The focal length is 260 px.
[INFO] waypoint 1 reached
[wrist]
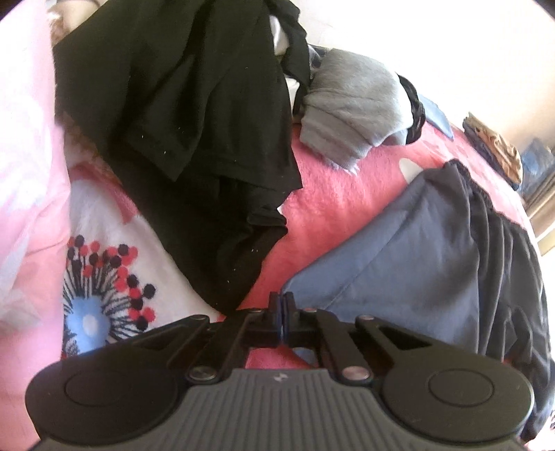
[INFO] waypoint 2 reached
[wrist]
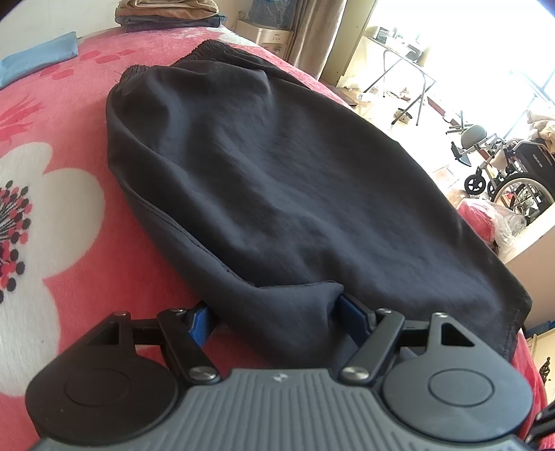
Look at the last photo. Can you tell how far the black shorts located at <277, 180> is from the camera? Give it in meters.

The black shorts located at <277, 180> sits about 0.189 metres away.

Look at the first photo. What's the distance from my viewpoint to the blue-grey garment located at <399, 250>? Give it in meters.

That's 0.250 metres.

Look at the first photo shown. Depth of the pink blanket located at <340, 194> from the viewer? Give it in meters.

Approximately 0.275 metres.

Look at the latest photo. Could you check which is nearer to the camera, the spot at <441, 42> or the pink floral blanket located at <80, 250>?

The closer one is the pink floral blanket located at <80, 250>.

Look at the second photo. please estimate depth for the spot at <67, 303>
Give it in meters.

Roughly 0.127 metres.

